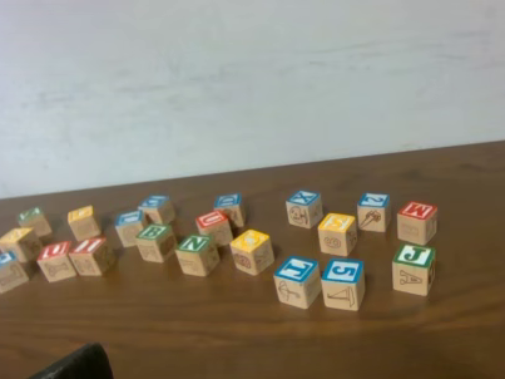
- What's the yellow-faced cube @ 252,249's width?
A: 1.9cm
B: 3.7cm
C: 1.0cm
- B: 3.7cm
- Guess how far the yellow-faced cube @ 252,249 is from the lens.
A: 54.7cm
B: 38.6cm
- B: 38.6cm
